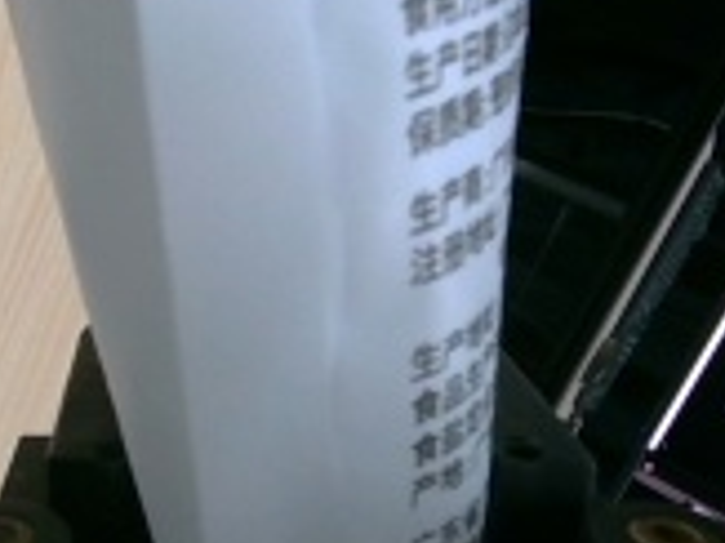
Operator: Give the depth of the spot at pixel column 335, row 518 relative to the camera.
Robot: 2.9 inches
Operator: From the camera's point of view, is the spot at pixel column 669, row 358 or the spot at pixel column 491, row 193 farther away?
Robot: The spot at pixel column 669, row 358
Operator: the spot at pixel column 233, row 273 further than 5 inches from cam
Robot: No
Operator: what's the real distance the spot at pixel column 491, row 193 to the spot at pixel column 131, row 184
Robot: 1.0 inches
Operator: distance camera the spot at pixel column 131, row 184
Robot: 2.3 inches
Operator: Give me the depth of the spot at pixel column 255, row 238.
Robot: 2.4 inches
